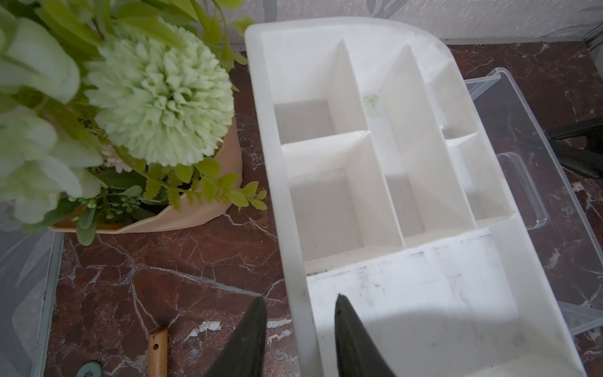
**Can you confirm the jaws are lined up with the white plastic desk organiser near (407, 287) to within 3.5 cm?**
no

**find the forward offset of the white plastic desk organiser from the fingertips along the gripper's axis
Use cm.**
4.3 cm

